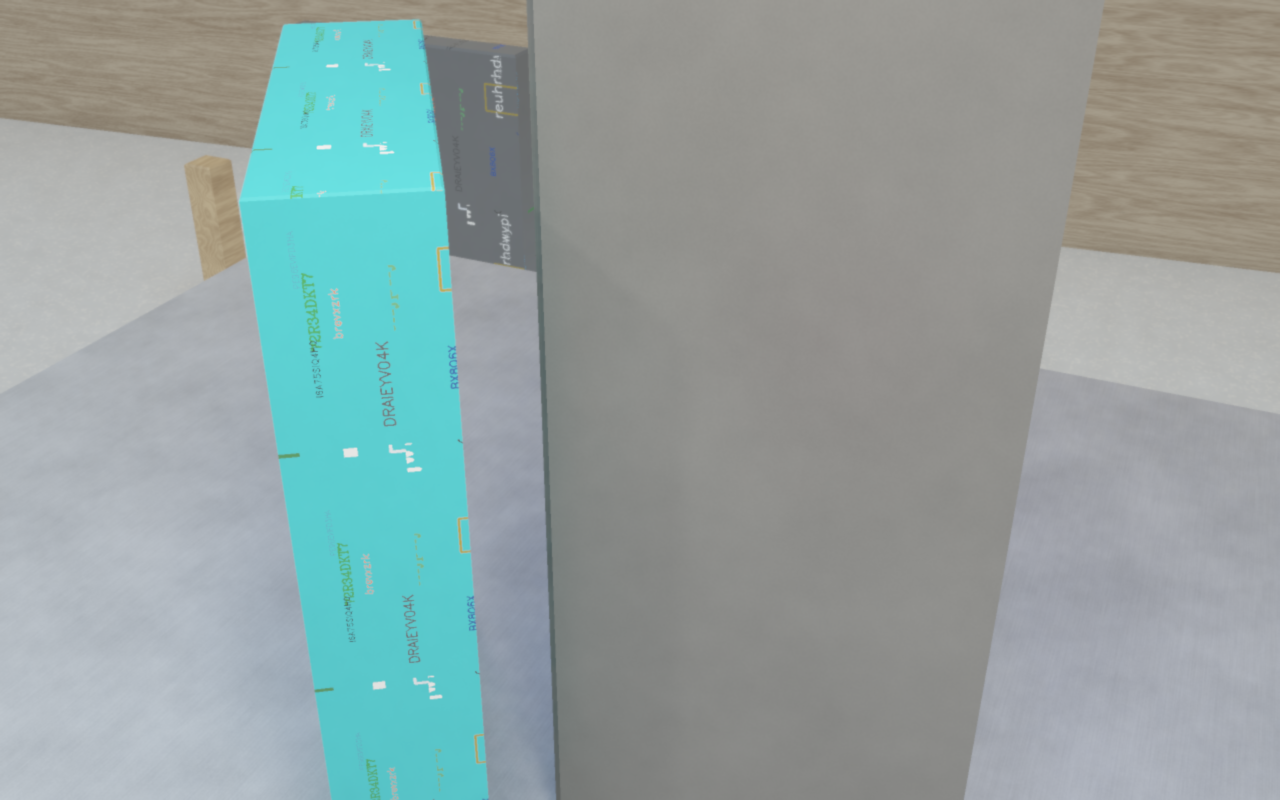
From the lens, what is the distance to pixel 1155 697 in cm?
60.9

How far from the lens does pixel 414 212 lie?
0.35 meters

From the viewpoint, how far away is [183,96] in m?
3.97

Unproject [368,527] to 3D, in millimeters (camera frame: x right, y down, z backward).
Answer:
(-84, 39, -402)

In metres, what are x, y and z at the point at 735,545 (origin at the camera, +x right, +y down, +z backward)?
(0.033, 0.050, -0.447)

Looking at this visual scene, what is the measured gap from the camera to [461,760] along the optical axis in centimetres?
45.5

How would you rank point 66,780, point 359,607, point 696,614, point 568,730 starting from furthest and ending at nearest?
point 66,780 → point 568,730 → point 696,614 → point 359,607

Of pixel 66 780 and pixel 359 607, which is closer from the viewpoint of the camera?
pixel 359 607

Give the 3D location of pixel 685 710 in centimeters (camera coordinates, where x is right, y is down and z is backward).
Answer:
(1.7, 11.7, -48.9)

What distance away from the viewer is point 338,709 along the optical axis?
435 mm

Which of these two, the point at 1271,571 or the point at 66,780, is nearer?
the point at 66,780

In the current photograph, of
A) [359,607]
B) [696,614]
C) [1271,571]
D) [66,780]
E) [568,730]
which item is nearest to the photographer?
[359,607]

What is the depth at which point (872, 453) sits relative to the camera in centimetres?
41.8

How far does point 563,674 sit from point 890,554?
138 millimetres

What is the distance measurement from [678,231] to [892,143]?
6.9 cm

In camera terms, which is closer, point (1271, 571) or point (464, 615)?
point (464, 615)

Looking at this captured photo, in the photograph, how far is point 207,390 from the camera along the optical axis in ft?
2.83

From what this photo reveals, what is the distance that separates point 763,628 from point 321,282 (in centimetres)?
20.2

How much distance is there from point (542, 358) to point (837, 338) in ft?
0.33

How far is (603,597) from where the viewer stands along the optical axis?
472 millimetres

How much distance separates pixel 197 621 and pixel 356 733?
24.7 cm

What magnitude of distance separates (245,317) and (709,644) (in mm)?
600

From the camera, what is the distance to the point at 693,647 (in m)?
0.47
